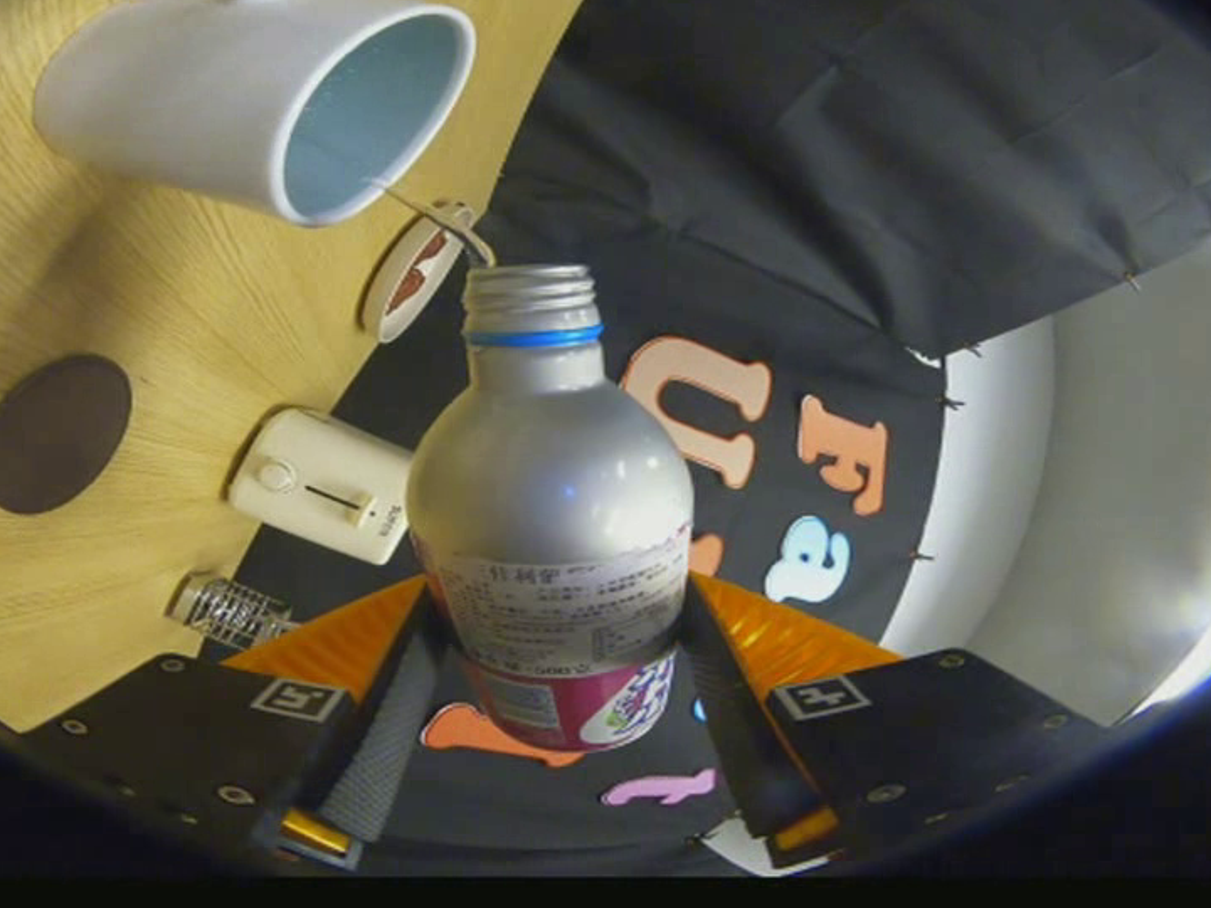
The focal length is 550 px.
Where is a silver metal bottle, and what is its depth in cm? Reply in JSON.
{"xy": [552, 475], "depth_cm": 10.0}
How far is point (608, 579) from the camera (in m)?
0.10
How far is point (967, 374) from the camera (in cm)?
129.5
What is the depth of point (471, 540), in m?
0.10
